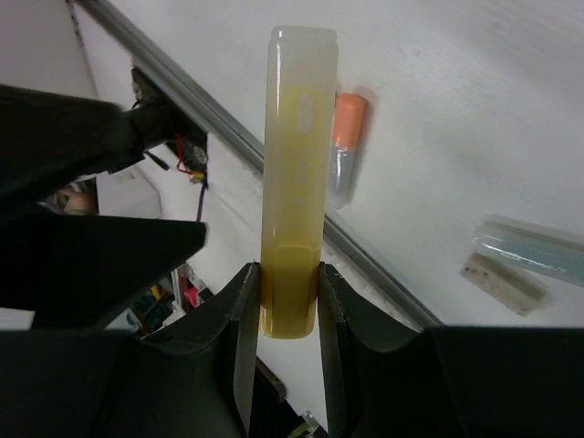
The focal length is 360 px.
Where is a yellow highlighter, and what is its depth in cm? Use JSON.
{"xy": [303, 54], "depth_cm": 10.9}
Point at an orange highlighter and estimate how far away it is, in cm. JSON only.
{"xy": [351, 105], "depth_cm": 27.9}
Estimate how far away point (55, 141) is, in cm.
8.0
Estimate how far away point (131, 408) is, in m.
0.04
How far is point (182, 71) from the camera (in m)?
0.47
